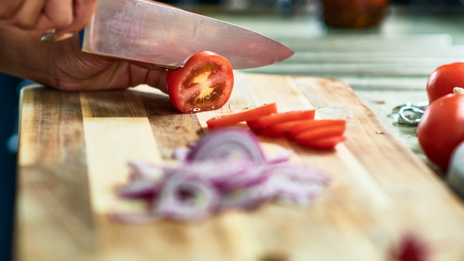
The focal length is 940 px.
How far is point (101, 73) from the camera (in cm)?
96.4
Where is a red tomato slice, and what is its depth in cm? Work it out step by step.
Position in the image: (242, 116)
Edges: (207, 125), (276, 107)
Span in the image = √((276 − 207)² + (125 − 107)²) = 71 px
Physical span ≈ 6.4 cm
Distance = focal length × physical span / span in the image = 940 × 6.4 / 71 = 84.7 cm
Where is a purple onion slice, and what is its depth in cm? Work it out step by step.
Position in the image: (227, 147)
Edges: (191, 149), (259, 145)
Span in the image = √((259 − 191)² + (149 − 145)²) = 68 px
Physical span ≈ 5.3 cm
Distance = focal length × physical span / span in the image = 940 × 5.3 / 68 = 73.3 cm
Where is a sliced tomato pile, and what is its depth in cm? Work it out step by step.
Position in the image: (287, 126)
Edges: (208, 120), (344, 136)
Span in the image = √((344 − 208)² + (136 − 120)²) = 137 px
Physical span ≈ 12.0 cm
Distance = focal length × physical span / span in the image = 940 × 12.0 / 137 = 82.3 cm
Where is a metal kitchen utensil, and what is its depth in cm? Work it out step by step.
Position in the image: (173, 34)
Edges: (88, 24), (293, 53)
Span in the image = √((293 − 88)² + (53 − 24)²) = 207 px
Physical span ≈ 19.7 cm
Distance = focal length × physical span / span in the image = 940 × 19.7 / 207 = 89.5 cm
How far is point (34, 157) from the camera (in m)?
0.765
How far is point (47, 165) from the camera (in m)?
0.754
